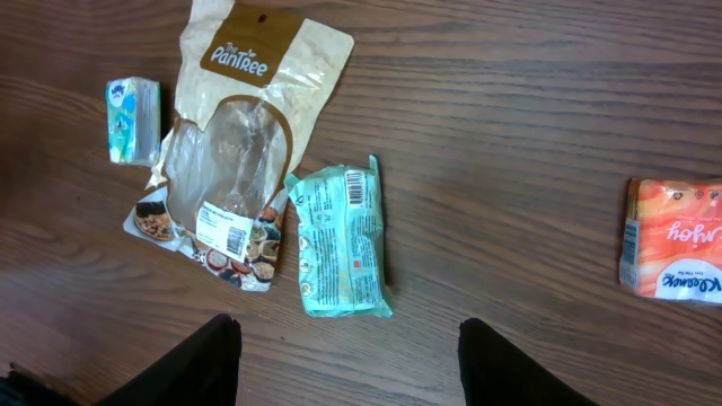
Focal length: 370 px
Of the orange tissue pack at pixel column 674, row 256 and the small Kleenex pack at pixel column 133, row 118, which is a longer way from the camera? I think the small Kleenex pack.
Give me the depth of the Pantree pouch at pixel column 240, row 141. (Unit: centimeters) Maybe 29.1 centimeters.
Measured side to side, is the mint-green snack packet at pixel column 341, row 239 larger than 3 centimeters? yes
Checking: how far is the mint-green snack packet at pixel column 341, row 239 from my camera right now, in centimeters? The mint-green snack packet at pixel column 341, row 239 sits about 28.9 centimeters away.
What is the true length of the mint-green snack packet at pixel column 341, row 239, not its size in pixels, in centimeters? Probably 11.8 centimeters.
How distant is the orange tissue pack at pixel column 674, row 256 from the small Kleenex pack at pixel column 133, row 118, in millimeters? Approximately 408 millimeters.
